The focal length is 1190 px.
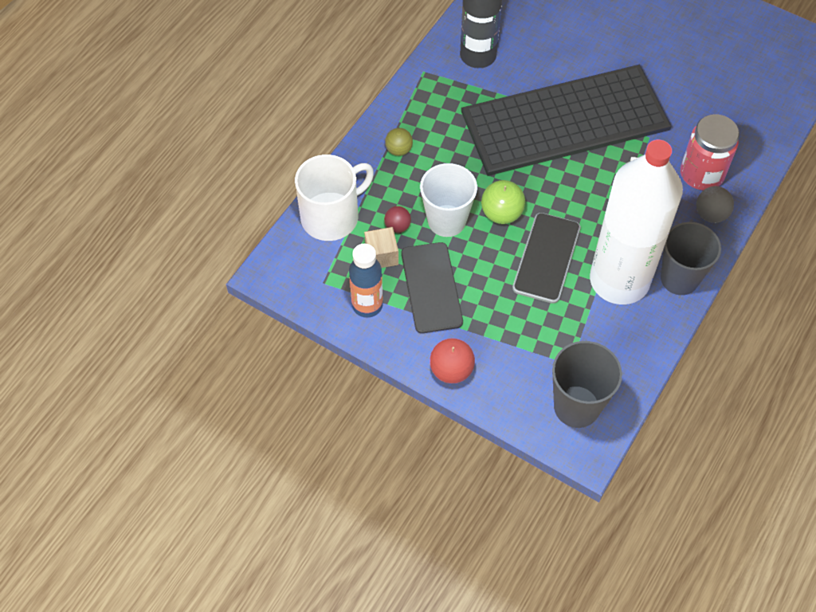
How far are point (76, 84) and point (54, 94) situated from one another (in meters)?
0.06

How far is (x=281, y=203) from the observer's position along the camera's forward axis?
2740 mm

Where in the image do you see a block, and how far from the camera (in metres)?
[383,246], 1.713 metres

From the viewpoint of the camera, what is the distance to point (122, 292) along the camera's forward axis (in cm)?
262.6

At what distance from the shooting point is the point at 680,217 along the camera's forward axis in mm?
1786

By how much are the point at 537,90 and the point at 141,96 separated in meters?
1.33

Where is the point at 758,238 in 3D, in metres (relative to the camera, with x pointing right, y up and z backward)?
(0.790, 0.152, -2.692)

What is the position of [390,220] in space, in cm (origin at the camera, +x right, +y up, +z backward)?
(-2.6, 12.5, -174.5)

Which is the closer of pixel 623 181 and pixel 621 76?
pixel 623 181

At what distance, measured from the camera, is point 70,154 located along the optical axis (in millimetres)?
2808

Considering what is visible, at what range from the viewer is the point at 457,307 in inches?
67.03

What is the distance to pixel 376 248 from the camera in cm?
171.2

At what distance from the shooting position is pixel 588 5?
1.99 m

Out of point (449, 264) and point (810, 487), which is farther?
point (810, 487)

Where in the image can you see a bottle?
(636, 225)

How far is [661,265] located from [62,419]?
1.36 metres

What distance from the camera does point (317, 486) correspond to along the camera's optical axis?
2407 millimetres

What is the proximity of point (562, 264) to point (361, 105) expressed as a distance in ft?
4.14

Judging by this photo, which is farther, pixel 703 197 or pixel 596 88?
pixel 596 88
